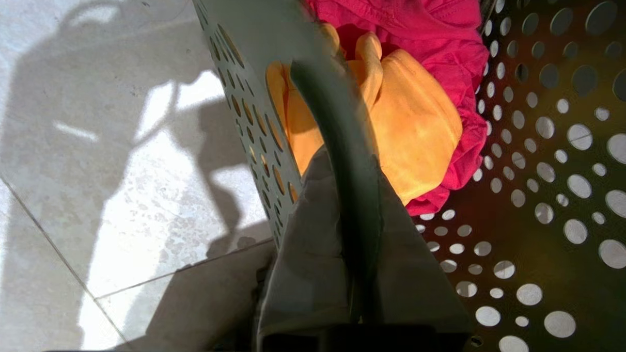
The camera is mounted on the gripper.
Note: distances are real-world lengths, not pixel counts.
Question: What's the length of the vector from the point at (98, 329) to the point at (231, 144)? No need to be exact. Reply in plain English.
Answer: They're about 35 centimeters apart.

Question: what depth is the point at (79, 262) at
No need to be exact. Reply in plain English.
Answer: That's 44 centimeters.

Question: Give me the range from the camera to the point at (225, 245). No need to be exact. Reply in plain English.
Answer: 50 centimeters, roughly.

